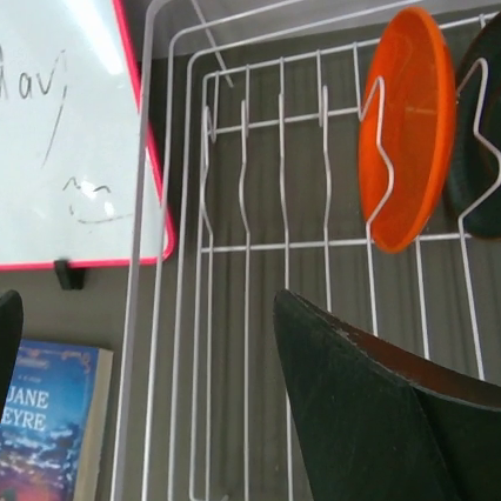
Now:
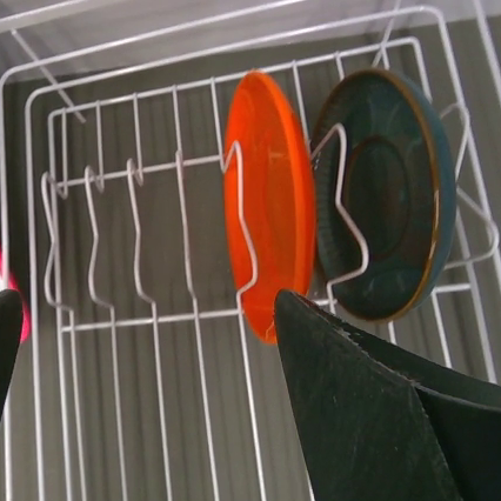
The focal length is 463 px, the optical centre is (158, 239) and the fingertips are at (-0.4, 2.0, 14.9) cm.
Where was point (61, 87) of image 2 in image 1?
[219, 49]
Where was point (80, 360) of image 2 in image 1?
[214, 278]
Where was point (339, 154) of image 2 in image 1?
[480, 86]
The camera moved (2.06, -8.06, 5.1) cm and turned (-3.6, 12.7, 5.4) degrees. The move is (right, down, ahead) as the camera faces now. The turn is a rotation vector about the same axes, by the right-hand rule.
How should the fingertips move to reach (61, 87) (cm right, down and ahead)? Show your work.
Match in image 1: (219, 49)
Lens distortion: small
Corrected for the turn = (219, 49) rotated by (3.6, -12.7, -5.4) degrees = (96, 14)
Shift in y = 14 − 87 = -73 px
Pixels from centre = 14 − 239 = -225 px
Depth = (focal length × move down − pixels from centre × move ahead) ÷ shift = (463 × (-8.06) − (-225) × 5.1) ÷ (-73) = (-3731.78 − (-1147.5)) ÷ (-73) = -2584.28 ÷ (-73) = 35.4 cm
Right of the camera = (x − centre x) × depth ÷ focal length = (61 − 158) × 35.4 ÷ 463 = -7.4 cm
Down from the camera = (y − centre y) × depth ÷ focal length = (87 − 239) × 35.4 ÷ 463 = -11.6 cm
From the fingertips = (right, down, depth) − fingertips = (-7.4, -11.6, 35.4) − (-0.4, 2.0, 14.9) = (-7.0, -13.6, 20.5) cm
Between the fingers? no
